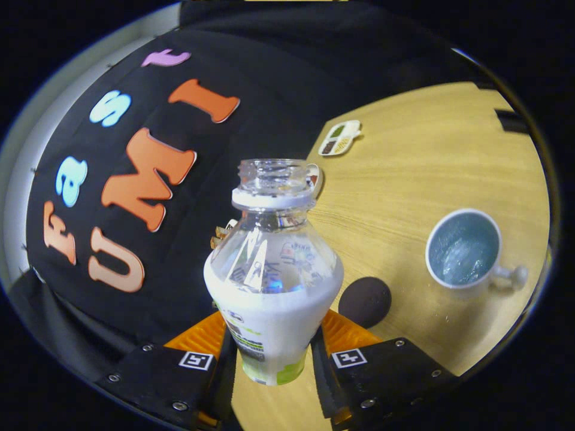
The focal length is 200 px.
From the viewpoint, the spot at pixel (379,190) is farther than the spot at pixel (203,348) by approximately three hundred thirty millimetres.
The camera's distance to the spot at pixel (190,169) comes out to six hundred twenty-three millimetres.
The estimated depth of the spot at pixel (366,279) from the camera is three hundred fifteen millimetres.
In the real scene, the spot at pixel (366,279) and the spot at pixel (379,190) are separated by two hundred twenty-four millimetres, point to point.
